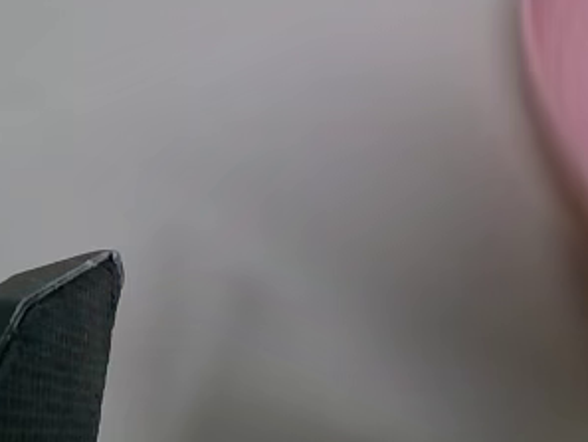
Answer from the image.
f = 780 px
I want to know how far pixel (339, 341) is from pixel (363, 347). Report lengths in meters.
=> 0.005 m.
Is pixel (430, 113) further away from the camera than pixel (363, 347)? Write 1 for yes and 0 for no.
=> 1
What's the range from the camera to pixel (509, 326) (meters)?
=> 0.148 m.
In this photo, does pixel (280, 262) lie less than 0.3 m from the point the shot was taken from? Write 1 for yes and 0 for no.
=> 1
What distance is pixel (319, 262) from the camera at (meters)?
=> 0.155 m.
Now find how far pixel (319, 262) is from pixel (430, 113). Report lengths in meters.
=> 0.046 m.
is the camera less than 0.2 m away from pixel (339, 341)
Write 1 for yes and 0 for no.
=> 1
